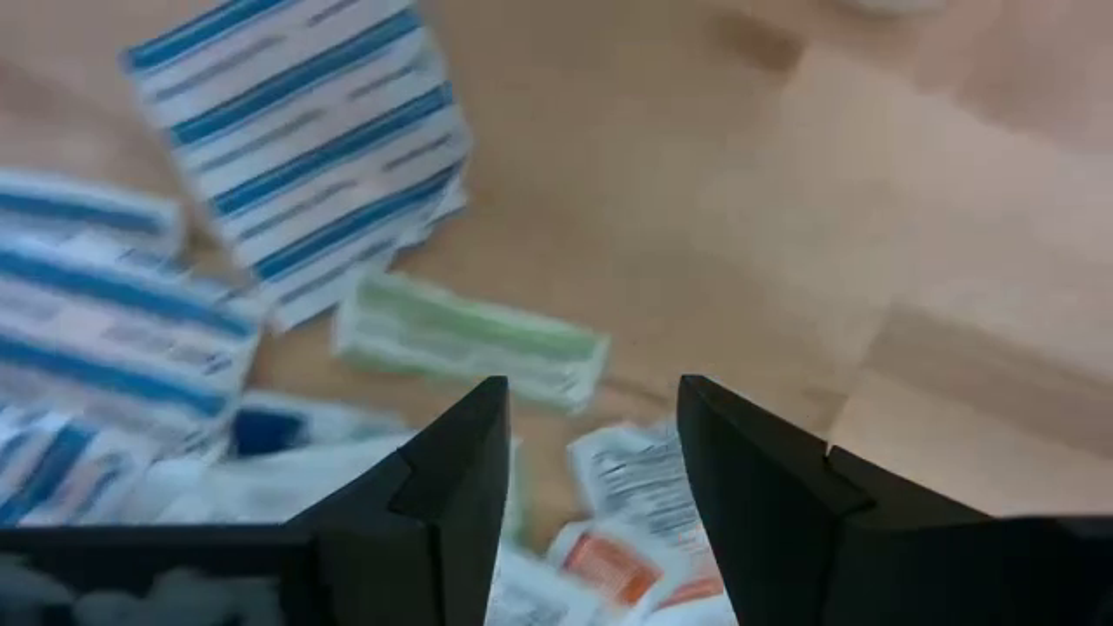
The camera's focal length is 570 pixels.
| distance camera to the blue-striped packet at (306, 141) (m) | 0.124 |
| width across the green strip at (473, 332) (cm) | 2.0 |
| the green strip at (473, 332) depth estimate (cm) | 13.4 |
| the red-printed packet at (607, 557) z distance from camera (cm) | 14.3 |
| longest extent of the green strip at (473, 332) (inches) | 2.5 |
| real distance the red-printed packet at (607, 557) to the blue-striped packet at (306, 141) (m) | 0.122 |
